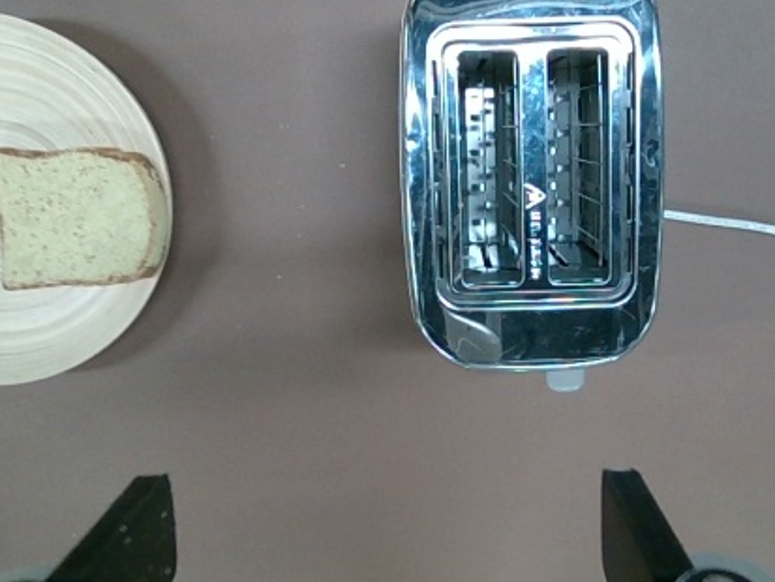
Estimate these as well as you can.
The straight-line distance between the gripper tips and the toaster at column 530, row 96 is three hundred six millimetres.
